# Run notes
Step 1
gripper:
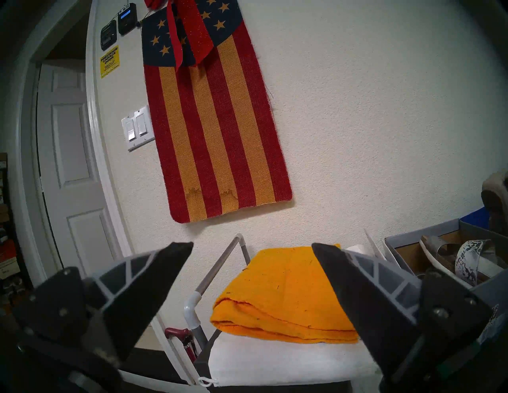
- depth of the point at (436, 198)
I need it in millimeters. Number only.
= 416
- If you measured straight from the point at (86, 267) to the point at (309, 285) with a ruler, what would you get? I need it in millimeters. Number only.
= 1386
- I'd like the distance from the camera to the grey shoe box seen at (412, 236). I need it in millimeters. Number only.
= 365
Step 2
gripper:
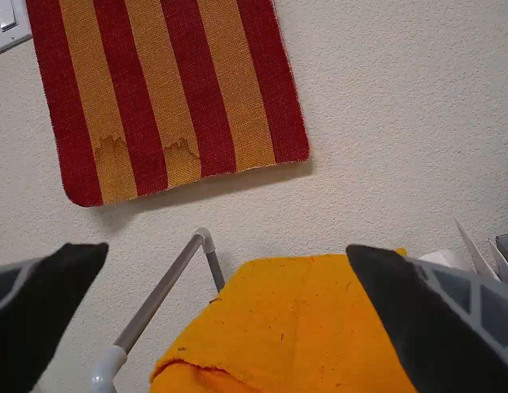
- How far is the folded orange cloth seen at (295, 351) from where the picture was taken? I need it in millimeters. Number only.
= 244
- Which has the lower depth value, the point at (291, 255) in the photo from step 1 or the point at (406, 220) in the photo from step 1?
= point at (291, 255) in the photo from step 1
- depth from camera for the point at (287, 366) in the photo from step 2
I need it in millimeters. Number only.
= 230
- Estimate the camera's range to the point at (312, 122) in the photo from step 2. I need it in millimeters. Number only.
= 486
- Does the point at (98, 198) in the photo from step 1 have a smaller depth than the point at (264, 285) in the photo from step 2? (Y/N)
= N.
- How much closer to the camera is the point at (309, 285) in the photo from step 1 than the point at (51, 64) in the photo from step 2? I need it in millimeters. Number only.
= 253
